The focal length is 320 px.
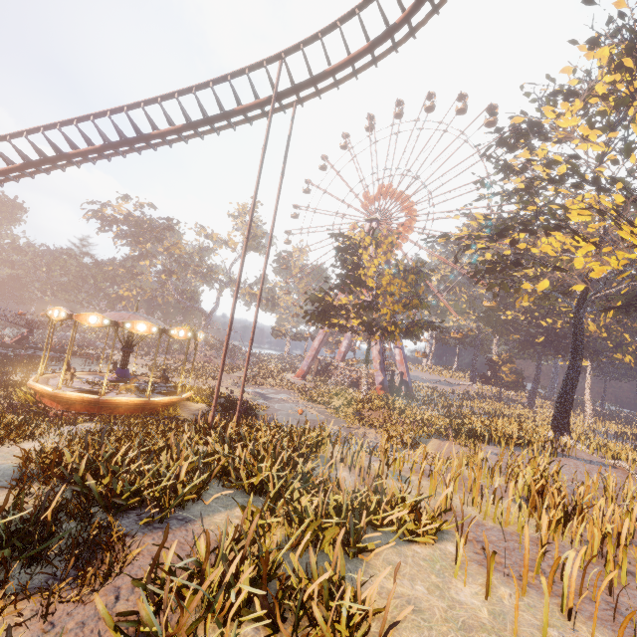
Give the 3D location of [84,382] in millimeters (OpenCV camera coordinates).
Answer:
(-12741, 3490, 17312)

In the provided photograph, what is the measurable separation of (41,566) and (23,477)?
3.67 meters

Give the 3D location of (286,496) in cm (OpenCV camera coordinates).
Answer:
(-71, 388, 695)

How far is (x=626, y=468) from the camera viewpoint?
18.5 m

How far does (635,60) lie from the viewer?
21172mm

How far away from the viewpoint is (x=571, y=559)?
19.5ft

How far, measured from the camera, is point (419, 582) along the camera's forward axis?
588cm

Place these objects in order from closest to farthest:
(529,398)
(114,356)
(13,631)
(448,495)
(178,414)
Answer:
(13,631)
(448,495)
(178,414)
(114,356)
(529,398)

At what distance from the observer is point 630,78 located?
894 inches

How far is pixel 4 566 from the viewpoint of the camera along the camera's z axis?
14.8ft

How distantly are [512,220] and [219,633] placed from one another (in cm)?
3622

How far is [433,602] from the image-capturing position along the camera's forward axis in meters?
5.44

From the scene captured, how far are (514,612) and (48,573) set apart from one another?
24.6ft

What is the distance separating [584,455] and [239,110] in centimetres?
2867

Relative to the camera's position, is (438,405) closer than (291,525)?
No

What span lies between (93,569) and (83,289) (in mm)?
94408

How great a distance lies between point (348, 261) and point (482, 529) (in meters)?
28.5

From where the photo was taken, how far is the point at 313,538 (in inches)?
257

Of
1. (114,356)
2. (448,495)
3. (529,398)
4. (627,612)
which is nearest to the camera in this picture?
(627,612)

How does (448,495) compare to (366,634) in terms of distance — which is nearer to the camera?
(366,634)

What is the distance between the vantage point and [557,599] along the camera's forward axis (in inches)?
241

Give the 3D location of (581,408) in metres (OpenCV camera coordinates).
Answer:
(48.74, 16.68, 58.97)
